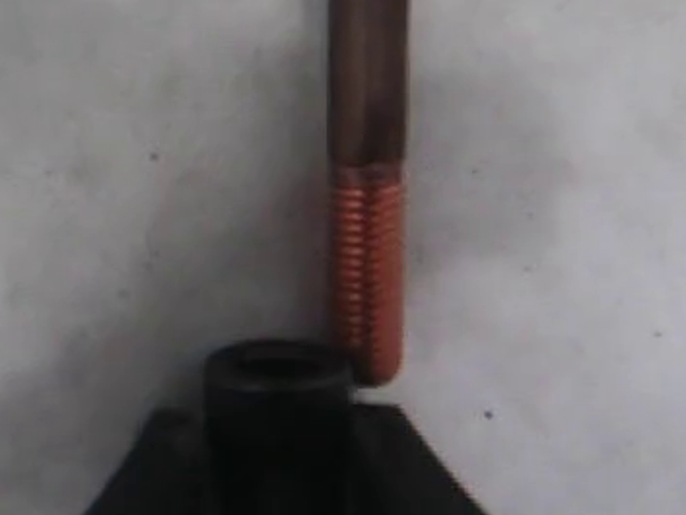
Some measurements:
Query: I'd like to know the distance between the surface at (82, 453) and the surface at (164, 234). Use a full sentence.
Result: The Euclidean distance from the surface at (82, 453) to the surface at (164, 234) measures 28 mm.
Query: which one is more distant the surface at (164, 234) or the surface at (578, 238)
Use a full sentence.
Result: Between the surface at (164, 234) and the surface at (578, 238), the greater distance from the camera belongs to the surface at (578, 238).
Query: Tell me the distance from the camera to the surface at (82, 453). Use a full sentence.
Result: The distance between the lens and the surface at (82, 453) is 114 mm.
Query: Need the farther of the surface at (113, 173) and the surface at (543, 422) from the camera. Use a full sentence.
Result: Of the surface at (113, 173) and the surface at (543, 422), the more remote from the camera is the surface at (543, 422).
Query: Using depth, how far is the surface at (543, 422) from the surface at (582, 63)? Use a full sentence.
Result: In the real scene, the surface at (543, 422) and the surface at (582, 63) are separated by 52 mm, point to point.
